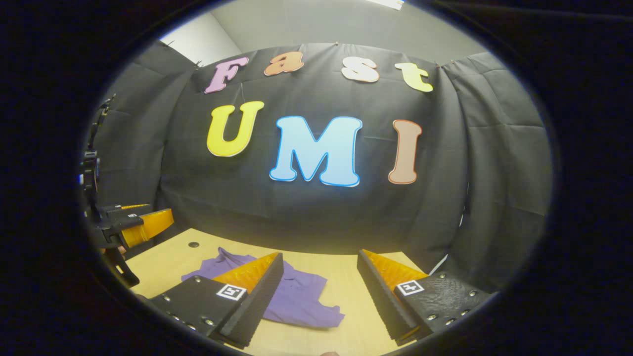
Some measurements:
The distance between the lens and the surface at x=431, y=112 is 0.56m.
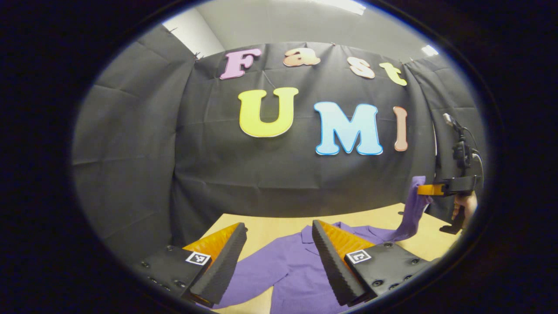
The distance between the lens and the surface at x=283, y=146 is 0.71m.
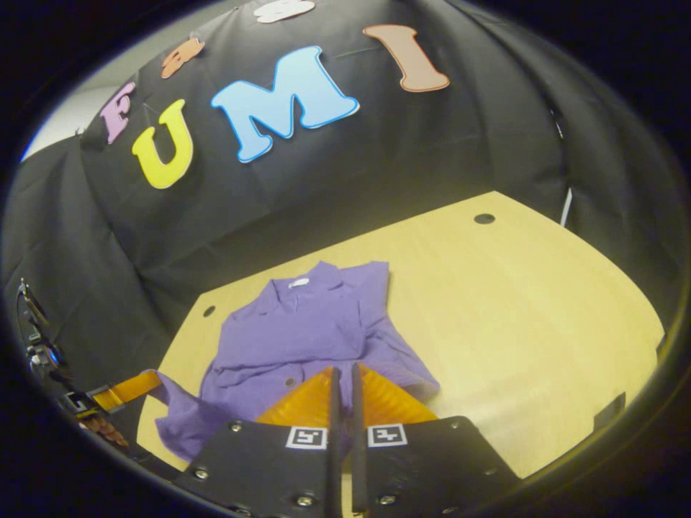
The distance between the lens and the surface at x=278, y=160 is 0.51m.
